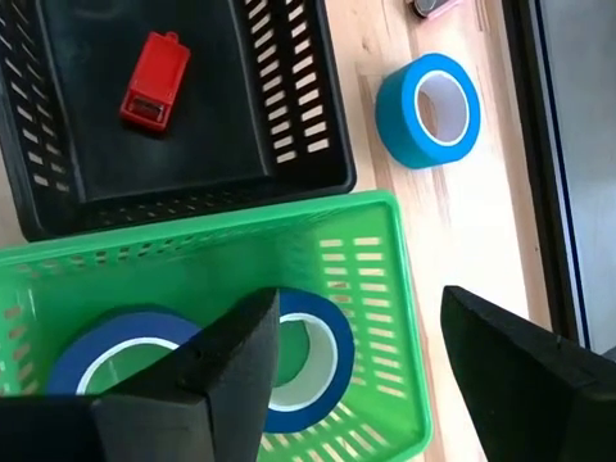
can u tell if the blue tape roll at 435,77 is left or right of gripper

Right

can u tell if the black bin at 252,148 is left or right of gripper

Left

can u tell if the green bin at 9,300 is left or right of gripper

Left

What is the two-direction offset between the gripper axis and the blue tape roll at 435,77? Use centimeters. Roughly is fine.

Right 5 centimeters, up 6 centimeters

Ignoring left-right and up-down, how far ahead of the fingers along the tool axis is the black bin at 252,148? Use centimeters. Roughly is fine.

11 centimeters

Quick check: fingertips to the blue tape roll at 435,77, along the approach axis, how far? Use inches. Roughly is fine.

6 inches

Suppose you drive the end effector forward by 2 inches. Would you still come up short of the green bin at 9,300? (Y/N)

N

